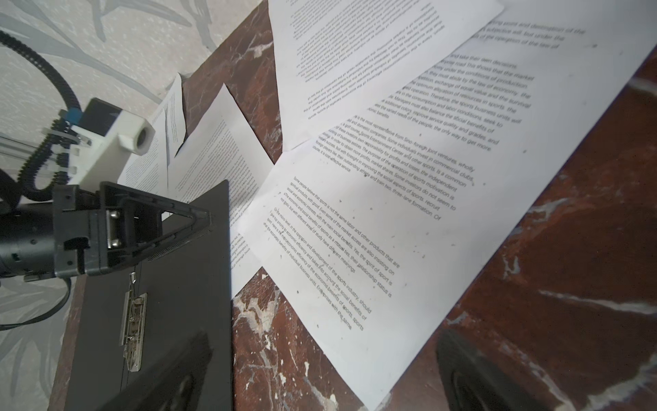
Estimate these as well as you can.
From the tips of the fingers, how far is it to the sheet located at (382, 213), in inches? 4.5 inches
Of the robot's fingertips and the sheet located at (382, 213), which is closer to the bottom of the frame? The robot's fingertips
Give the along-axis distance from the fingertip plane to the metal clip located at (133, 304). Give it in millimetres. 208 millimetres
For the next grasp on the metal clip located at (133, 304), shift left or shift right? Left
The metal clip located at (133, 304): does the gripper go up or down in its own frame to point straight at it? Down
